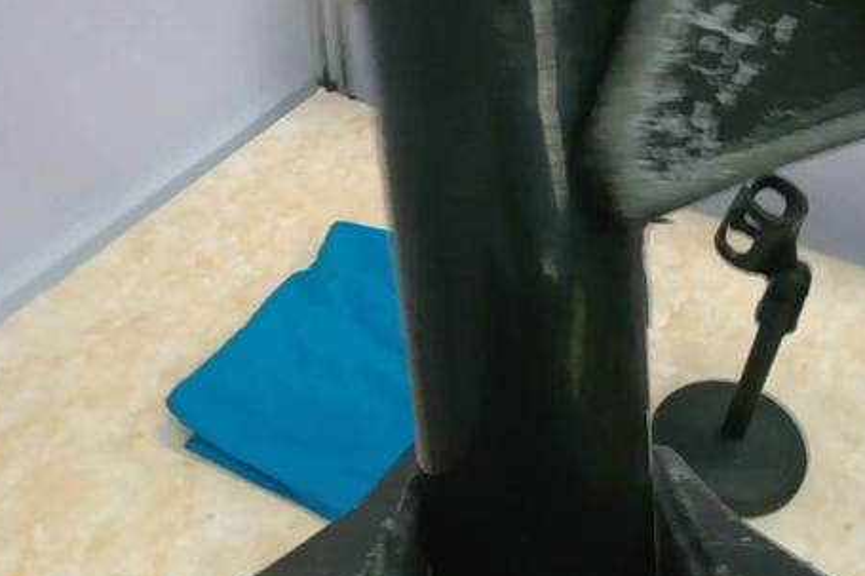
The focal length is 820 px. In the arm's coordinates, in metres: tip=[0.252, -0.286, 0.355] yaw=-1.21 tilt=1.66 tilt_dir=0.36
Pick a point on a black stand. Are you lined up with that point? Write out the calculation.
Black stand: at (723, 424)
Going straight down, the gripper lands at: (549, 466)
Error right in the picture ~ 0.137 m
Error up in the picture ~ 0.283 m
Picture right, in the arm's axes = (cos(yaw), sin(yaw)) = (cos(-1.21), sin(-1.21)) = (0.353, -0.936)
Picture up, in the arm's axes = (-sin(yaw), cos(yaw)) = (0.936, 0.353)
Move = error right * picture right + error up * picture up = 0.137 * (0.353, -0.936) + 0.283 * (0.936, 0.353) = (0.313, -0.028) m
Target = tip + move = (0.252, -0.286) + (0.313, -0.028) = (0.565, -0.314) m
Length of the move = sqrt(0.313**2 + (-0.028)**2) = 0.314 m
Lined up (within 0.02 m)? 0.314 >= 0.02, so no
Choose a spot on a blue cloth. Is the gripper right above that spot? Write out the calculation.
Blue cloth: at (291, 405)
Going straight down, the gripper lands at: (549, 466)
Error right in the picture ~ -0.159 m
Error up in the picture ~ 0.279 m
Picture right, in the arm's axes = (cos(yaw), sin(yaw)) = (cos(-1.21), sin(-1.21)) = (0.353, -0.936)
Picture up, in the arm's axes = (-sin(yaw), cos(yaw)) = (0.936, 0.353)
Move = error right * picture right + error up * picture up = -0.159 * (0.353, -0.936) + 0.279 * (0.936, 0.353) = (0.205, 0.247) m
Target = tip + move = (0.252, -0.286) + (0.205, 0.247) = (0.457, -0.039) m
Length of the move = sqrt(0.205**2 + 0.247**2) = 0.321 m
Lined up (within 0.02 m)? 0.321 >= 0.02, so no
